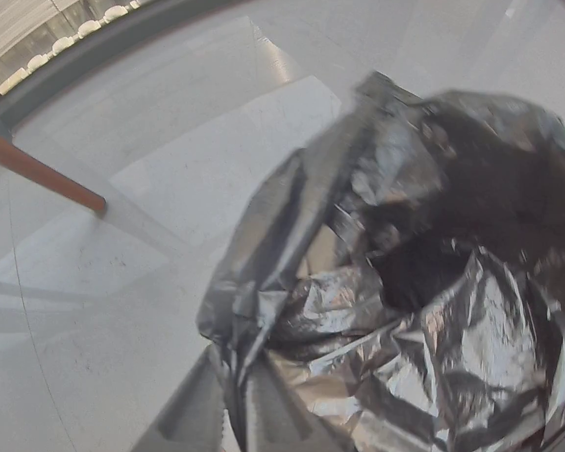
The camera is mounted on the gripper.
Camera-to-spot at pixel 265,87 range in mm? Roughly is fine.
approx. 420 mm

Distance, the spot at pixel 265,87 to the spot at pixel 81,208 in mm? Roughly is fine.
approx. 386 mm

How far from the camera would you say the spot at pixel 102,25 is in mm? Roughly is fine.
approx. 408 mm

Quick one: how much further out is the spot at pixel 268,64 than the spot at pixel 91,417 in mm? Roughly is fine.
approx. 184 mm

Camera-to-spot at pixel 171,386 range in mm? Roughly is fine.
approx. 288 mm

